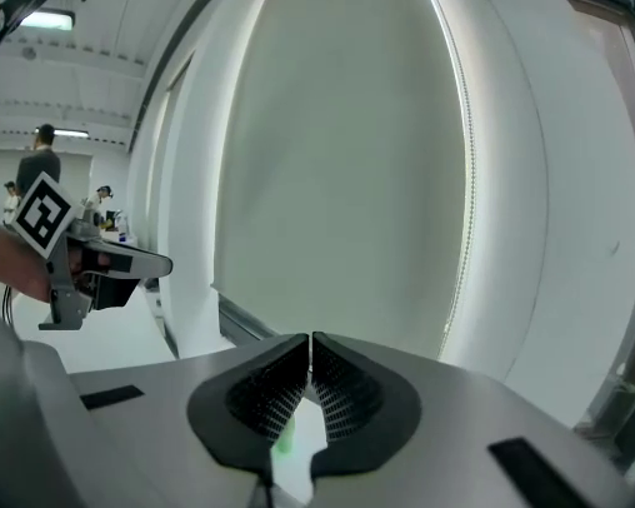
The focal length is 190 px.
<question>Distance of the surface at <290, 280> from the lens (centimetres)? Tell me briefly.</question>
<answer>The camera sees the surface at <290, 280> at a depth of 46.5 centimetres.</answer>
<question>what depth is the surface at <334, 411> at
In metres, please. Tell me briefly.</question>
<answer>The surface at <334, 411> sits 0.079 metres from the camera.</answer>
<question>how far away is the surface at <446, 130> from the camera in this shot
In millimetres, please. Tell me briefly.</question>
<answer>The surface at <446, 130> lies at roughly 246 millimetres from the camera.</answer>
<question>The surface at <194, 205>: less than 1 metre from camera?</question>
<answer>Yes.</answer>
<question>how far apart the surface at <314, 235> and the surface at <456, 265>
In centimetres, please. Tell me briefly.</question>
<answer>As the crow flies, the surface at <314, 235> to the surface at <456, 265> is 27.9 centimetres.</answer>
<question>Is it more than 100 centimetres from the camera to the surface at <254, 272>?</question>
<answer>No.</answer>
